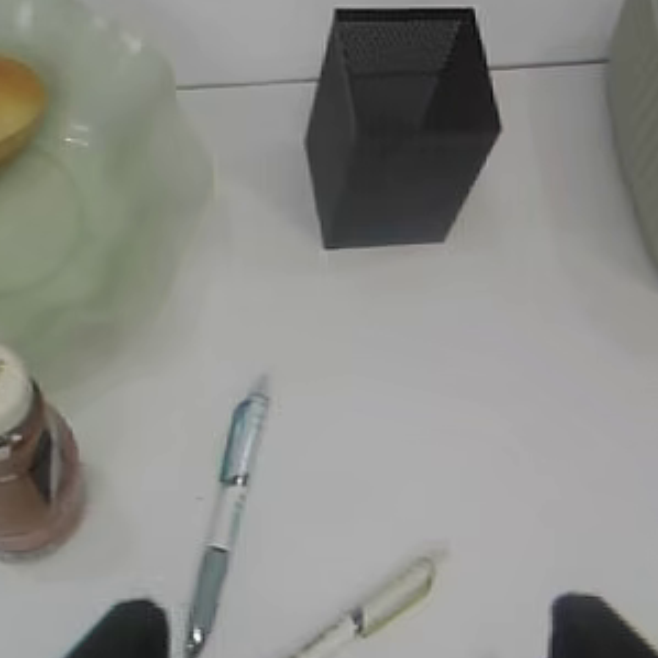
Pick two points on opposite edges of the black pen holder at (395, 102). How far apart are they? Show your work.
Physical size ≈ 12.2 cm
Edges: (402, 9), (402, 243)
Size in the image = 243 - 9 = 234 px
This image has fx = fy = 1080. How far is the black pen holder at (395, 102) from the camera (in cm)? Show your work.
Depth = focal length × physical size / size in the image = 1080 × 12.2 / 234 = 56.3 cm
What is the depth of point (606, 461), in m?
0.578
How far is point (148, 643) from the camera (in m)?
0.105
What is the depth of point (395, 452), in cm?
55.9
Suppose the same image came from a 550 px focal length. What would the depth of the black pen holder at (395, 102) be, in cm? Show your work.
Depth = focal length × physical size / size in the image = 550 × 12.2 / 234 = 28.7 cm
